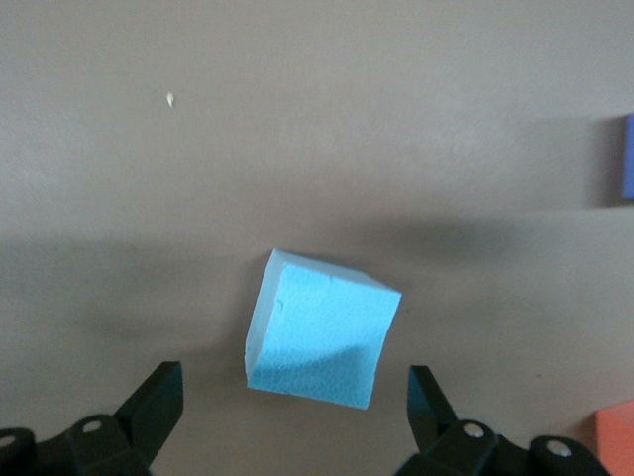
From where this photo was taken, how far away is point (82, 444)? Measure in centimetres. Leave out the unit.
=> 9.6
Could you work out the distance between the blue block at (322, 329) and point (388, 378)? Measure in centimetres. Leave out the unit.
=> 10.5
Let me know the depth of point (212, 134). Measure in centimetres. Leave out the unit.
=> 21.0
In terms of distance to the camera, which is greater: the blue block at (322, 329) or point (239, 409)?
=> point (239, 409)
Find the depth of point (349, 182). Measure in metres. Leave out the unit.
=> 0.228
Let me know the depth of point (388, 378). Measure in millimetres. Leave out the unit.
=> 243
